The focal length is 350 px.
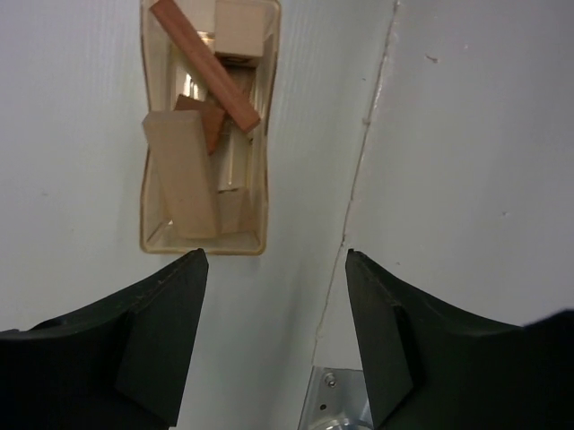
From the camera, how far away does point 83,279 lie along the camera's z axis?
0.912 feet

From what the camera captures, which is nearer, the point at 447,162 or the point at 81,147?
the point at 81,147

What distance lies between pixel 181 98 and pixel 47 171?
13.1 centimetres

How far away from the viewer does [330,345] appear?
325 millimetres

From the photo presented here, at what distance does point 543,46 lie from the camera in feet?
1.02

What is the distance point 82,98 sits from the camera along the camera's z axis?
0.836 feet

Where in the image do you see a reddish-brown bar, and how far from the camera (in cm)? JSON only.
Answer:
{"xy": [204, 64], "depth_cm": 20.9}

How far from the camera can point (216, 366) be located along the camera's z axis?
0.31 m

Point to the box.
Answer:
(204, 245)

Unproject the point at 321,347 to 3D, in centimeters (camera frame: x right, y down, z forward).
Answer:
(2.9, 12.2, 32.4)

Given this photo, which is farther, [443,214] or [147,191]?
[443,214]

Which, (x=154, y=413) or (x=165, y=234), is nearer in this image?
(x=154, y=413)

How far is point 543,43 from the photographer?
310 millimetres

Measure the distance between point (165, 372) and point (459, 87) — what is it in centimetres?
31.5

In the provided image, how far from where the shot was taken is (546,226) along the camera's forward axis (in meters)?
0.34

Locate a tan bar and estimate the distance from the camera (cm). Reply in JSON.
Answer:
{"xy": [180, 175], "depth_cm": 21.1}

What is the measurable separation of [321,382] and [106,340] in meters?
0.30

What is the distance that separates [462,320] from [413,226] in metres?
0.26

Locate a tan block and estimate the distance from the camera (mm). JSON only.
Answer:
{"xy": [242, 26], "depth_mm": 209}

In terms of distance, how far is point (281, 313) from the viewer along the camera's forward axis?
1.030 ft

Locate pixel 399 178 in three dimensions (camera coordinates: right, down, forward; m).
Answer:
(0.096, -0.032, 0.308)
